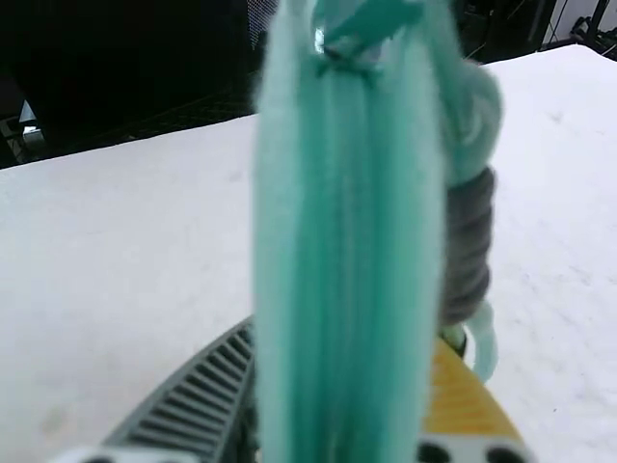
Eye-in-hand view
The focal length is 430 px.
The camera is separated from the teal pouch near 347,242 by 4.6 in.
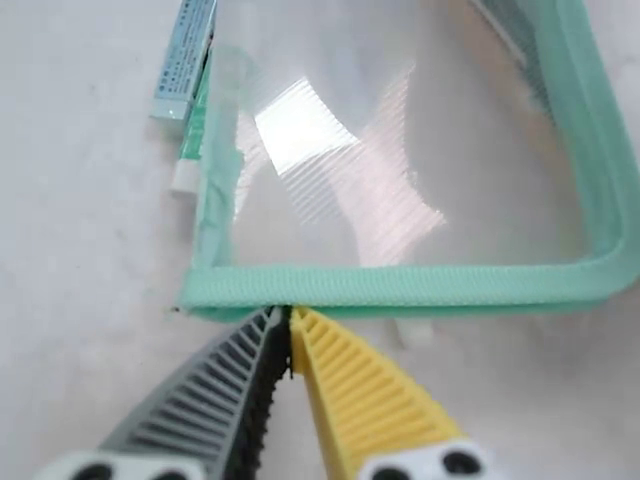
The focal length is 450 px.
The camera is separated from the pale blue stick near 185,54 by 7.1 in.
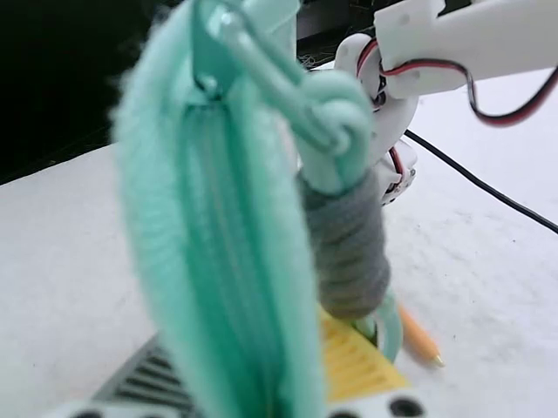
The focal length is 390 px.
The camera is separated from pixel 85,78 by 23.8 in.
